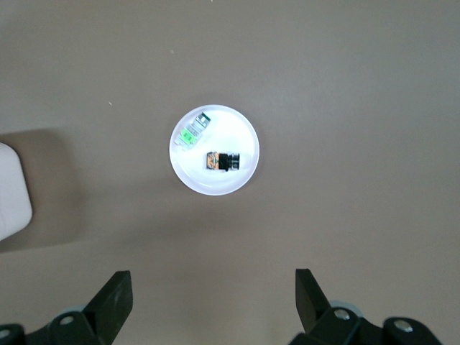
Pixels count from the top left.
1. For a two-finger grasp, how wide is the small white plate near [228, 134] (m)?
About 0.184 m
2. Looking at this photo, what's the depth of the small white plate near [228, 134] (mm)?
About 581 mm
